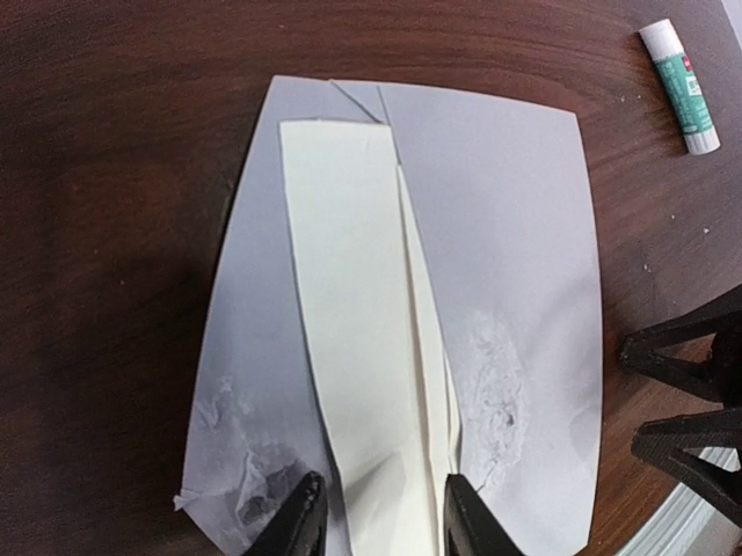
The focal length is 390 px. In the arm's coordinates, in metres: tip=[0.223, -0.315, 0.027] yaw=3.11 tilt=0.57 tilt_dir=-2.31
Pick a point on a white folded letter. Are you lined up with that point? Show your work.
White folded letter: pixel (359, 323)
Where the gripper would land: (363, 467)
Error right in the picture: about -0.001 m
Error up in the picture: about 0.044 m
Picture right, in the arm's axes = (cos(yaw), sin(yaw)) = (cos(3.11), sin(3.11)) = (-1.000, 0.032)
Picture up, in the arm's axes = (-sin(yaw), cos(yaw)) = (-0.032, -1.000)
Move = error right * picture right + error up * picture up = -0.001 * (-1.000, 0.032) + 0.044 * (-0.032, -1.000) = (0.000, -0.044) m
Goal = tip + move = (0.223, -0.315) + (0.000, -0.044) = (0.223, -0.359) m
Length of the move = sqrt(0.000^2 + (-0.044)^2) = 0.044 m
Lined up (within 0.02 m)? 0.044 >= 0.02, so no
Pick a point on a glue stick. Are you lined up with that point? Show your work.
Glue stick: pixel (683, 87)
Where the gripper would land: (363, 467)
Error right in the picture: about 0.199 m
Error up in the picture: about 0.179 m
Picture right, in the arm's axes = (cos(yaw), sin(yaw)) = (cos(3.11), sin(3.11)) = (-1.000, 0.032)
Picture up, in the arm's axes = (-sin(yaw), cos(yaw)) = (-0.032, -1.000)
Move = error right * picture right + error up * picture up = 0.199 * (-1.000, 0.032) + 0.179 * (-0.032, -1.000) = (-0.205, -0.173) m
Goal = tip + move = (0.223, -0.315) + (-0.205, -0.173) = (0.018, -0.488) m
Length of the move = sqrt((-0.205)^2 + (-0.173)^2) = 0.268 m
Lined up (within 0.02 m)? 0.268 >= 0.02, so no
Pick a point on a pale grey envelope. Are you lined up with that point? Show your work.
Pale grey envelope: pixel (510, 231)
Where the gripper would land: (363, 467)
Error right in the picture: about 0.054 m
Error up in the picture: about 0.074 m
Picture right, in the arm's axes = (cos(yaw), sin(yaw)) = (cos(3.11), sin(3.11)) = (-1.000, 0.032)
Picture up, in the arm's axes = (-sin(yaw), cos(yaw)) = (-0.032, -1.000)
Move = error right * picture right + error up * picture up = 0.054 * (-1.000, 0.032) + 0.074 * (-0.032, -1.000) = (-0.056, -0.072) m
Goal = tip + move = (0.223, -0.315) + (-0.056, -0.072) = (0.167, -0.387) m
Length of the move = sqrt((-0.056)^2 + (-0.072)^2) = 0.091 m
Lined up (within 0.02 m)? 0.091 >= 0.02, so no
